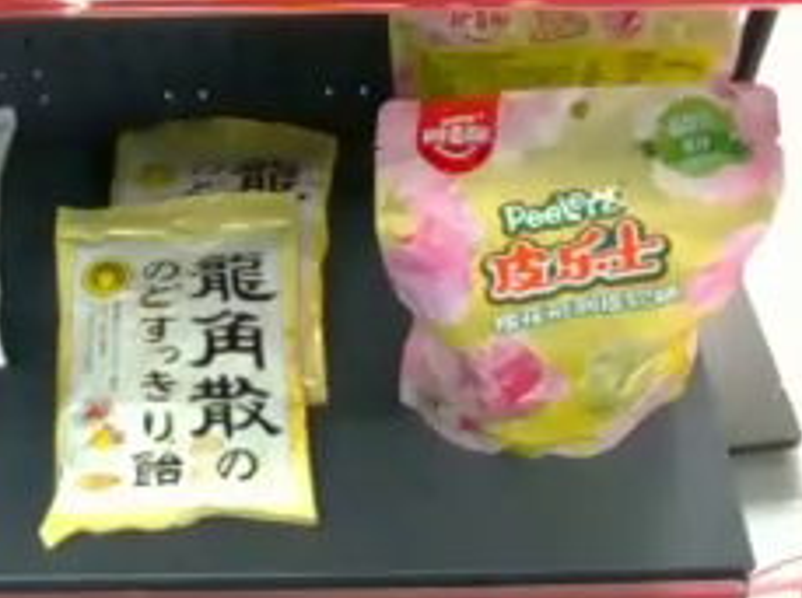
### To look directly at the pink-green bag at (572, 264), should a person sharing the camera's viewpoint turn left or right?
right

### If the frame stays fixed, which way must the picture move to put the pink-green bag at (572, 264) in the centre, left or right?
left

